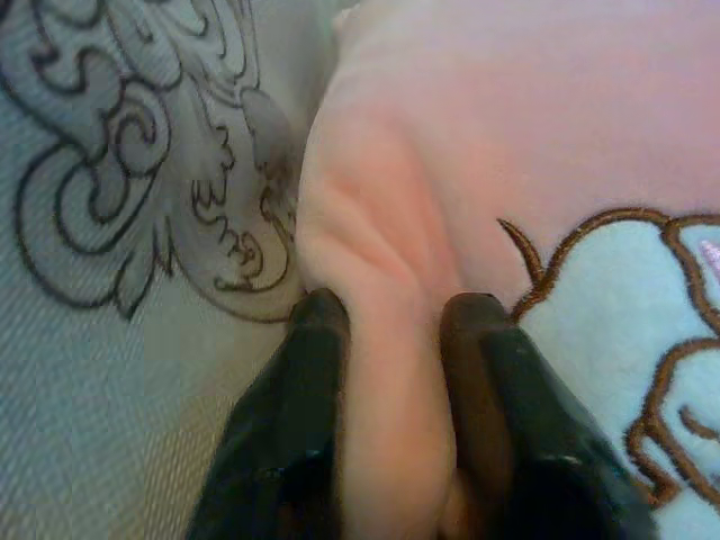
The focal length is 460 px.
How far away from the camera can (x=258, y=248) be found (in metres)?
0.112

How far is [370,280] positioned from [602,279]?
0.154 feet

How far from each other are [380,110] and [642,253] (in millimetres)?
69

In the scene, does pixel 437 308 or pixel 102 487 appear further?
pixel 437 308

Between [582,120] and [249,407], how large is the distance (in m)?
0.094

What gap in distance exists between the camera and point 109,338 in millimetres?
77

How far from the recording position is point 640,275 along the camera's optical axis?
0.090m

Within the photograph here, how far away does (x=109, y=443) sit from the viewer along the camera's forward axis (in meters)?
0.073

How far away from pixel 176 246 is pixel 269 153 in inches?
1.66

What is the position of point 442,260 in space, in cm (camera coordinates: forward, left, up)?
(10.3, -1.8, 0.2)

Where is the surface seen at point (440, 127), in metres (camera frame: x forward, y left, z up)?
(0.111, -0.019, 0.035)

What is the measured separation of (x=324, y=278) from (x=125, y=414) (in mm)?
46

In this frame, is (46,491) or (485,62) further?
(485,62)

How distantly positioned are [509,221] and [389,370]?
4.6cm

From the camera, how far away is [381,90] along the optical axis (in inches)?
4.80

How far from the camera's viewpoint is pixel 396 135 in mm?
113

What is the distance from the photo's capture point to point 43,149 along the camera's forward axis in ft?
0.226

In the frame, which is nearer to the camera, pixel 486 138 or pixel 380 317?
pixel 380 317

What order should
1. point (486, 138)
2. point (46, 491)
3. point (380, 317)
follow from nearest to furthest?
point (46, 491)
point (380, 317)
point (486, 138)

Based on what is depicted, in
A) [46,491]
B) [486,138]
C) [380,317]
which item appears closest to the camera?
[46,491]

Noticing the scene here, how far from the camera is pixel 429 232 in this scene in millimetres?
105

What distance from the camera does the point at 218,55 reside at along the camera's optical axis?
0.115m

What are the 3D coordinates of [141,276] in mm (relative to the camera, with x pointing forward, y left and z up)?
(84, 41, -1)
